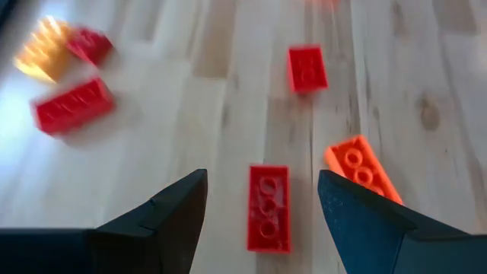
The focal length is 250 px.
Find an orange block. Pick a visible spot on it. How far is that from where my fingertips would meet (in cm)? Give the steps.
Where the fingertips would meet: pixel (268, 182), depth ~ 11.0 cm
Orange block: pixel (41, 60), depth ~ 25.3 cm
Ahead = object depth - fingertip depth = 25.3 - 11.0 = 14.3 cm
Right of the fingertips ~ -22.2 cm
Down from the fingertips ~ -10.1 cm
Total distance = sqrt(ahead**2 + right**2 + down**2) = sqrt(14.3**2 + (-22.2)**2 + (-10.1)**2) = 28.3 cm
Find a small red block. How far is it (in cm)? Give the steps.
Position in the image: (307, 71)
Edge pixels: (288, 72), (323, 65)
Apparent size = sqrt((323 - 288)**2 + (72 - 65)**2) = 36 px
True size ~ 3.4 cm
Distance = focal length * true size / apparent size = 250 * 3.4 / 36 = 23.6 cm
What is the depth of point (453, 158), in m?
0.218
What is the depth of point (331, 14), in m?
0.285
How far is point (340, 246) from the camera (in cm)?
8.9
